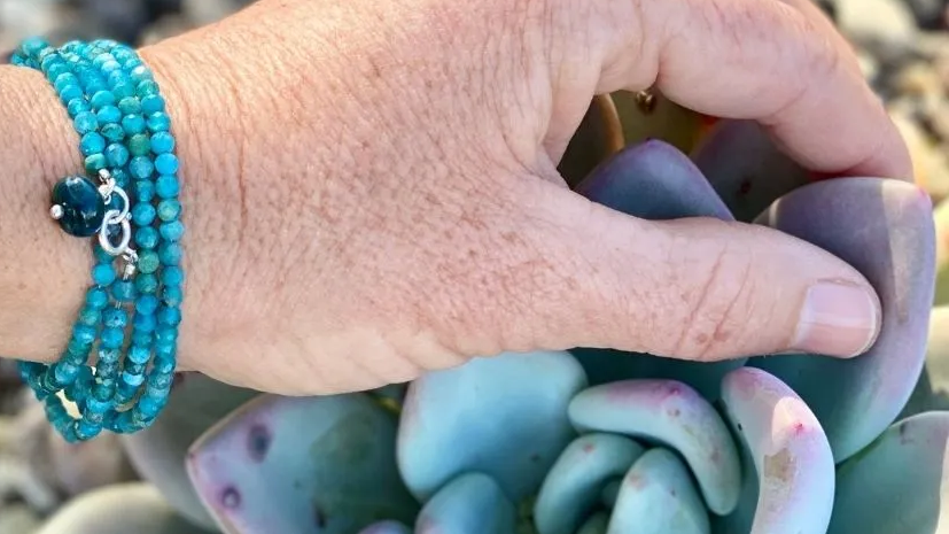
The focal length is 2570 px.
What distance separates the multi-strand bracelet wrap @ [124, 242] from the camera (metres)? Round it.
Roughly 0.43 m.
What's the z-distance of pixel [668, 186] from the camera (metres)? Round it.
Roughly 0.45 m.
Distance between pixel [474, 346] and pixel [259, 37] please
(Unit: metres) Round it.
Roughly 0.07 m.
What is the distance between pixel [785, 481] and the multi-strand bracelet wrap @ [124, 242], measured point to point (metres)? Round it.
Roughly 0.11 m.
